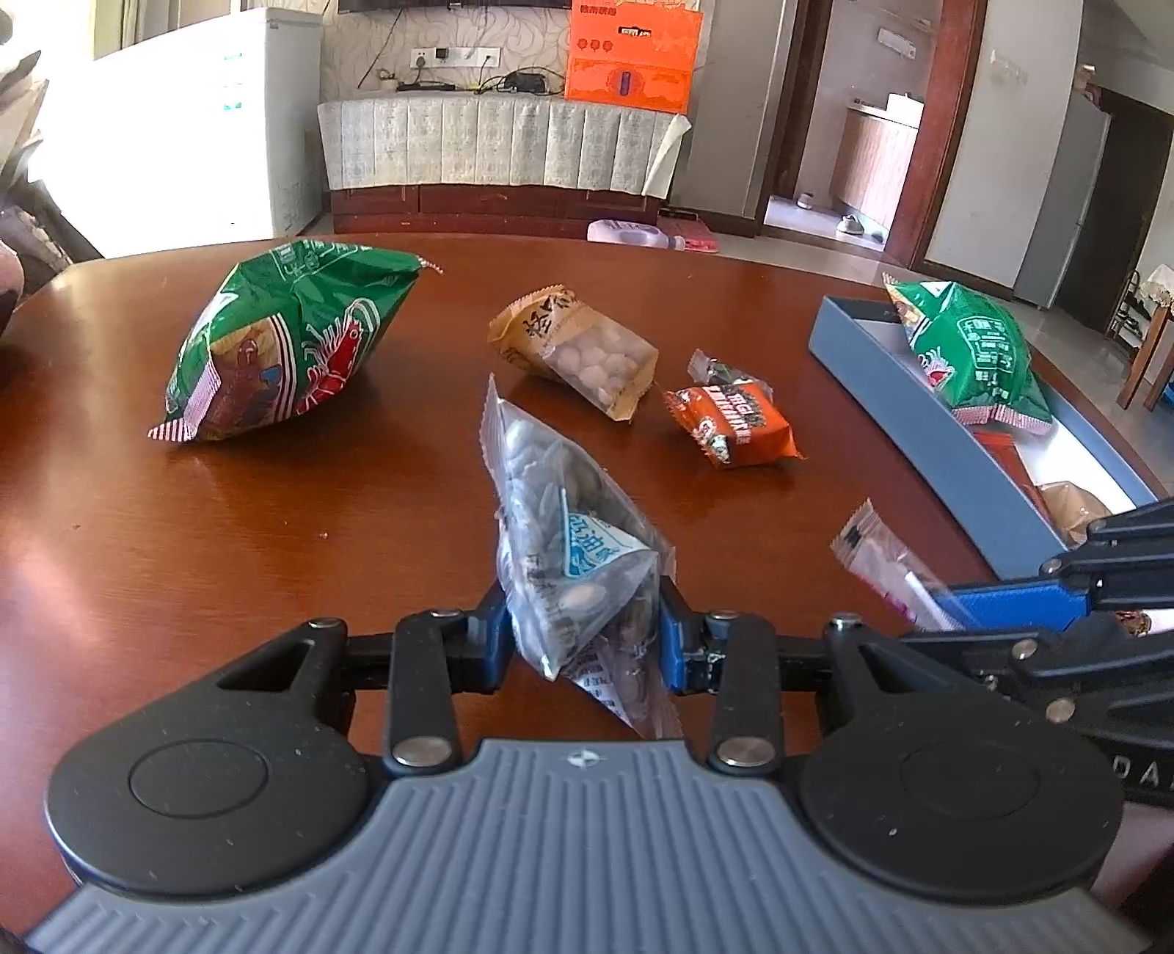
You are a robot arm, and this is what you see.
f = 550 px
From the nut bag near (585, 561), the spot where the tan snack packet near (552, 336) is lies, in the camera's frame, 1.7 centimeters to the left, 7.7 centimeters up and 13.6 centimeters forward.
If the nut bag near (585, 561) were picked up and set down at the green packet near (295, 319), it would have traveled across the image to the left.
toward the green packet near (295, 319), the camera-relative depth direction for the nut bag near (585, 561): farther
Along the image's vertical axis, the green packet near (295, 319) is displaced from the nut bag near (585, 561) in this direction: up.
